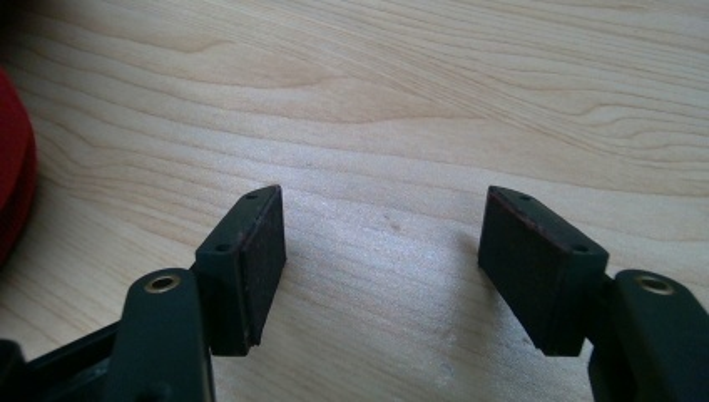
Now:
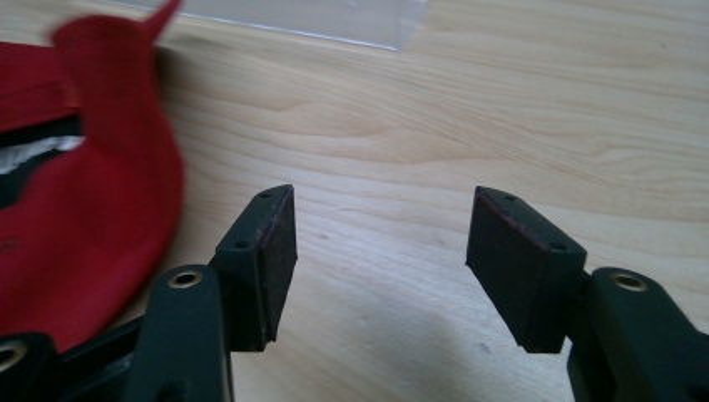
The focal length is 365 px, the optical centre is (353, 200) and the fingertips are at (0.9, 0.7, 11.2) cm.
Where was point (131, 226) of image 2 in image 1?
out of view
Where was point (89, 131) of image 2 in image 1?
out of view
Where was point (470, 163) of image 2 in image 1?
[433, 123]
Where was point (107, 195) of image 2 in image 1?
out of view
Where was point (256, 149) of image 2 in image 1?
[155, 104]
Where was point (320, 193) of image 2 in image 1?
[238, 163]
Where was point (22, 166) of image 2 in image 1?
out of view
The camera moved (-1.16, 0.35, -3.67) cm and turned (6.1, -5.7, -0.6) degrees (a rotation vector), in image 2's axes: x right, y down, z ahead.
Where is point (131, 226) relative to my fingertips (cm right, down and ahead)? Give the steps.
Same point in image 1: out of view, so can't triangulate
Depth by eye ≈ 15.4 cm
Right of the camera = (x - centre x) · depth / focal length = (131 - 353) · 15.4 / 365 = -9.4 cm
Down from the camera = (y - centre y) · depth / focal length = (226 - 200) · 15.4 / 365 = 1.1 cm
From the fingertips = (right, down, depth) - fingertips = (-9.4, 1.1, 15.4) - (0.9, 0.7, 11.2) = (-10.3, 0.4, 4.2) cm
Between the fingers? no
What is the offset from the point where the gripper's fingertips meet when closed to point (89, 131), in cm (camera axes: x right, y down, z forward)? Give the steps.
Same point in image 1: out of view, so can't triangulate
Depth by eye ≈ 17.3 cm
Right of the camera ≈ -12.7 cm
Down from the camera ≈ -3.3 cm
From the fingertips = (right, down, depth) - fingertips = (-12.7, -3.3, 17.3) - (0.9, 0.7, 11.2) = (-13.6, -4.0, 6.1) cm
Between the fingers? no
